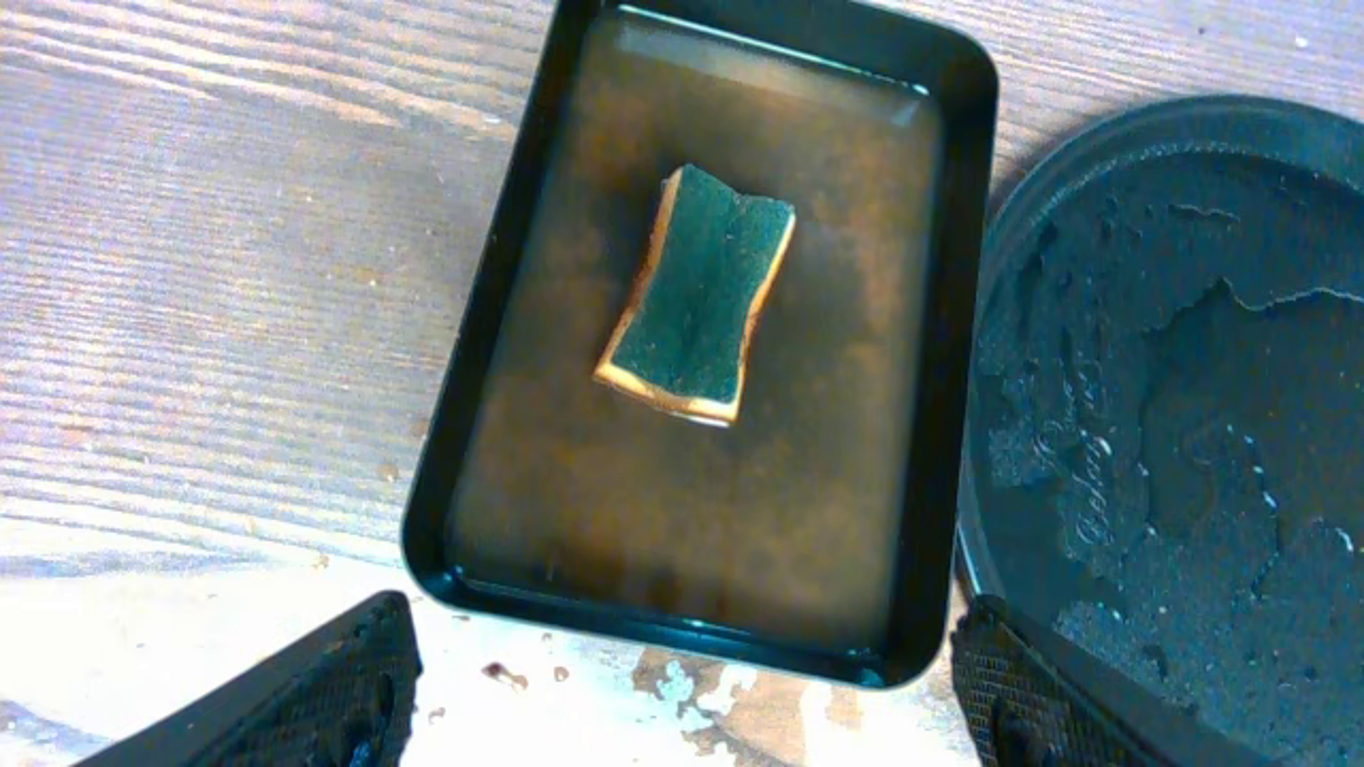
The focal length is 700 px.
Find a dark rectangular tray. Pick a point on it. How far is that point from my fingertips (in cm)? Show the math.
Where the fingertips would meet: at (681, 630), depth ≈ 9.5 cm
Dark rectangular tray: at (747, 542), depth ≈ 27.2 cm
Ahead = object depth − fingertip depth = 27.2 − 9.5 = 17.7 cm
Right of the fingertips ≈ 2.4 cm
Down from the fingertips ≈ 2.8 cm
Straight-line distance = √(ahead² + right² + down²) = √(17.7² + 2.4² + 2.8²) = 18.1 cm
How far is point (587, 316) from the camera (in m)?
0.283
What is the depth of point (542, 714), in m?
0.250
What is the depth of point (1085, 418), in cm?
30.5
